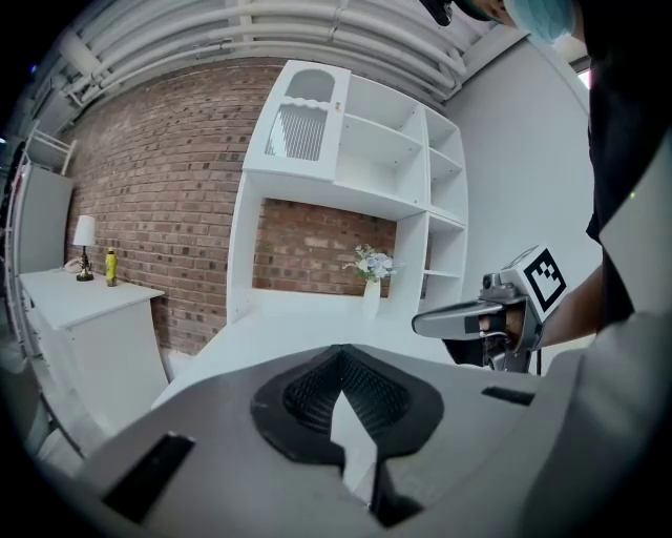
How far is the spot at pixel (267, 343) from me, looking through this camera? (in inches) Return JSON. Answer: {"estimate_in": 16.2}
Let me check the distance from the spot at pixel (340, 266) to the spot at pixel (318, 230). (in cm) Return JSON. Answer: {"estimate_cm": 22.4}
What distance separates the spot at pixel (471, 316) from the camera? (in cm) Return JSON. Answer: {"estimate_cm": 13.2}
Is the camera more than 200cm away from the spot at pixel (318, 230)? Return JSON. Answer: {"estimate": false}
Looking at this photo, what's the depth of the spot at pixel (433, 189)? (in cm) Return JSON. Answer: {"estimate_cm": 87.7}
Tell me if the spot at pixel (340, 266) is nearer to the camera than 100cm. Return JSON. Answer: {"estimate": true}
